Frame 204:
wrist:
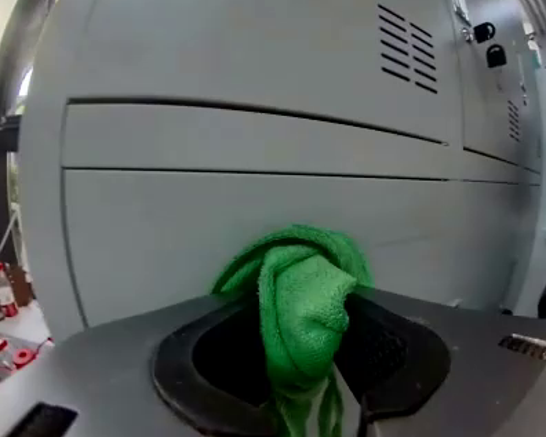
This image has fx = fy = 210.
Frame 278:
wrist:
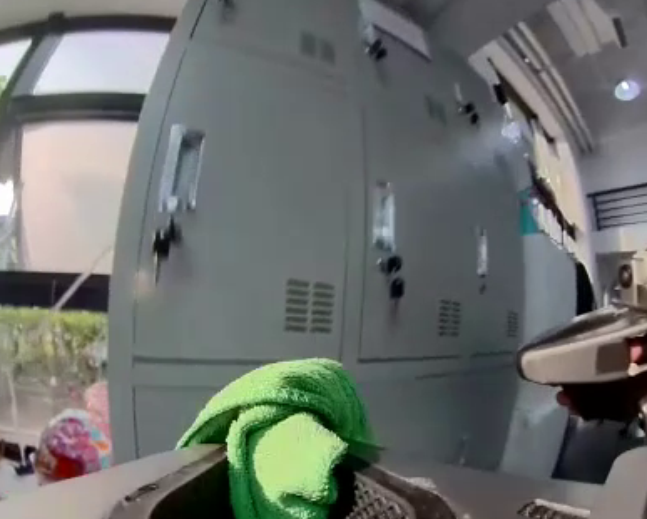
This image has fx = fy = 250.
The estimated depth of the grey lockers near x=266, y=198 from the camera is 316 mm.
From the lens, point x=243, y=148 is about 313 mm away.
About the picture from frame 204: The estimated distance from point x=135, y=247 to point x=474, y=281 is 359 mm.
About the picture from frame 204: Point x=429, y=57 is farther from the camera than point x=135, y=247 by 21 mm.
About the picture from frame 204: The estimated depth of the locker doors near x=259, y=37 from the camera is 80 mm.
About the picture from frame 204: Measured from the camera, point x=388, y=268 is 139 mm away.
